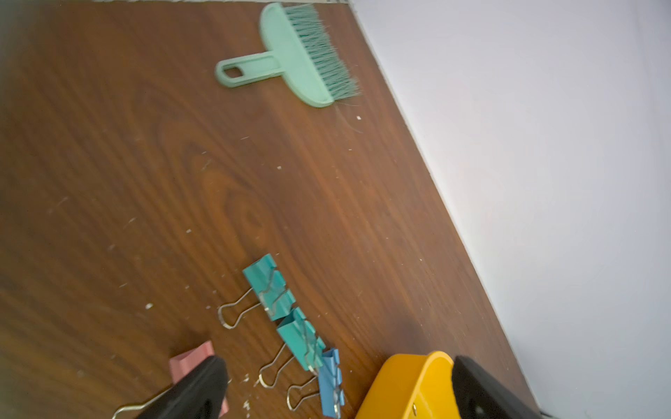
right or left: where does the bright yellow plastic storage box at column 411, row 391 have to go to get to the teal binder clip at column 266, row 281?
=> Left
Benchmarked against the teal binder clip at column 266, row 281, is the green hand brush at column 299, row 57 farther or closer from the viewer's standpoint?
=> Farther
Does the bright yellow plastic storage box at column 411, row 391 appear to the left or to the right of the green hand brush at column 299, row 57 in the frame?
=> Right
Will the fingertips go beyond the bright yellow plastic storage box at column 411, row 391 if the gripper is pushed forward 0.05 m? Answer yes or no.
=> No
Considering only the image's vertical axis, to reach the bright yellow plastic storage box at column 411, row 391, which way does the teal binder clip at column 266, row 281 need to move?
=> Down
